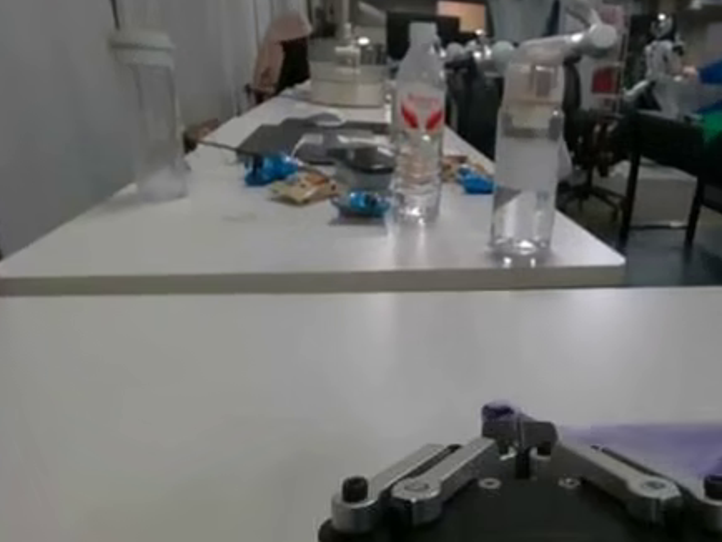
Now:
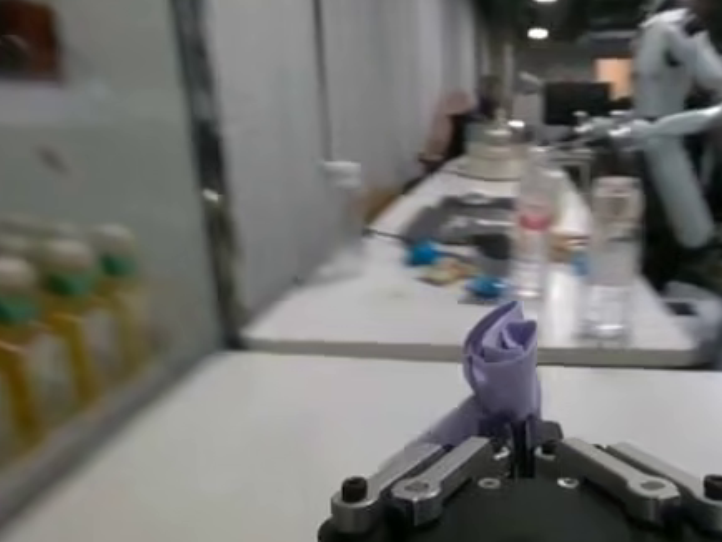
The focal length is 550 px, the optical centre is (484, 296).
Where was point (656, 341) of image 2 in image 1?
[580, 258]
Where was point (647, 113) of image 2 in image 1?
[508, 38]
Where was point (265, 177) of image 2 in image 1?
[35, 91]
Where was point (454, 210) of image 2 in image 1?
[304, 129]
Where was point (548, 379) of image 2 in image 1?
[469, 307]
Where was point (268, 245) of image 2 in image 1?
[50, 181]
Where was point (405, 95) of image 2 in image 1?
[224, 14]
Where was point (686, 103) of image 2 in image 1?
[546, 30]
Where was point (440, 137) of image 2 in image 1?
[270, 65]
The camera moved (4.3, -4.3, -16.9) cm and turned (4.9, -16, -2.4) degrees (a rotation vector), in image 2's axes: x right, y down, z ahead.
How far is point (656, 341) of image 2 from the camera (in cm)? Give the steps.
In image 1: (580, 258)
Lens distortion: small
Corrected for the turn = (580, 258) rotated by (-4.9, 16, 2.4) degrees = (751, 312)
Disparity in x = 751 - 656 = 95 px
Pixels from centre = 751 - 484 = 267 px
Depth = (focal length * move right - pixels from centre * move ahead) / disparity = (550 * 4.3 - 267 * (-16.9)) / 95 = (2365 - (-4512.3)) / 95 = 6877.3 / 95 = 72.4 cm
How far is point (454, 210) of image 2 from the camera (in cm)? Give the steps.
In image 1: (304, 129)
Lens distortion: small
Corrected for the turn = (304, 129) rotated by (-4.9, 16, 2.4) degrees = (471, 182)
Disparity in y = 182 - 210 = -28 px
Pixels from centre = 182 - 296 = -114 px
Depth = (focal length * move down - pixels from centre * move ahead) / disparity = (550 * (-4.3) - (-114) * (-16.9)) / (-28) = (-2365 - 1926.6) / (-28) = -4291.6 / (-28) = 153.3 cm
